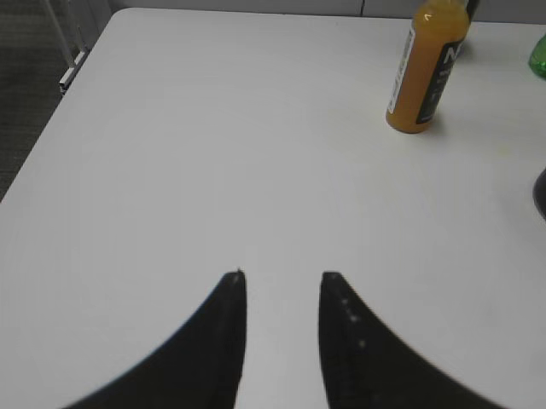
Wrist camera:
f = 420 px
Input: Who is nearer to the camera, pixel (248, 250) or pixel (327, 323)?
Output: pixel (327, 323)
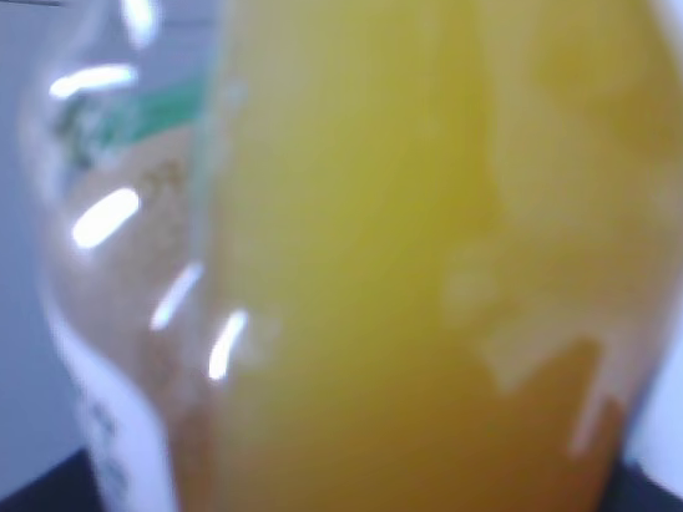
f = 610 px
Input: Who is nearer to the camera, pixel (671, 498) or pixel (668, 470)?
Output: pixel (671, 498)
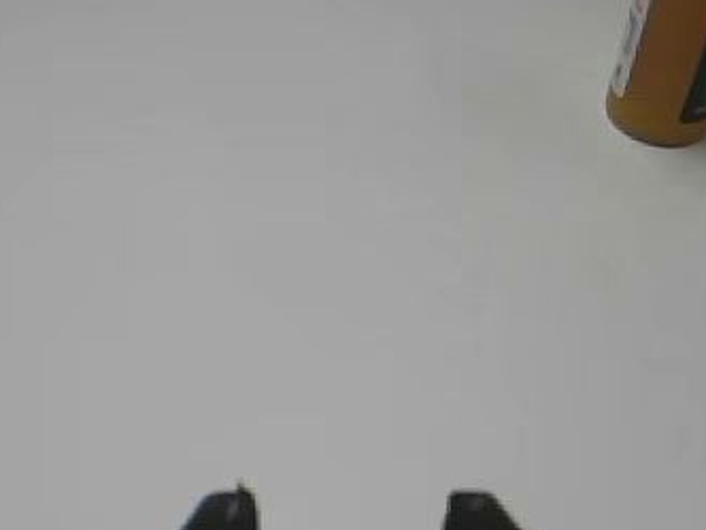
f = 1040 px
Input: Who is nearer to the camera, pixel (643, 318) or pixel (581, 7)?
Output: pixel (643, 318)
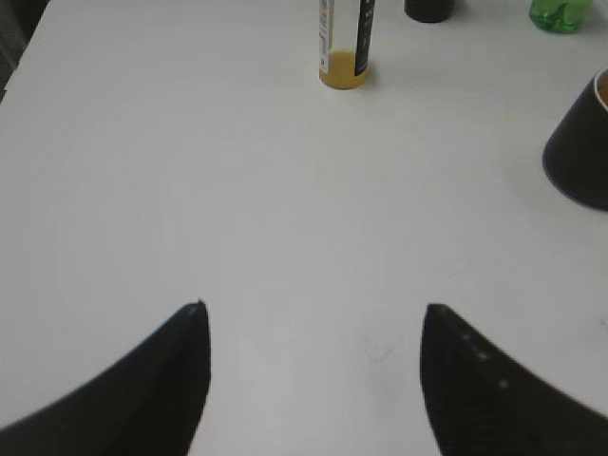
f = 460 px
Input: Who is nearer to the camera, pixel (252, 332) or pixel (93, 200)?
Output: pixel (252, 332)
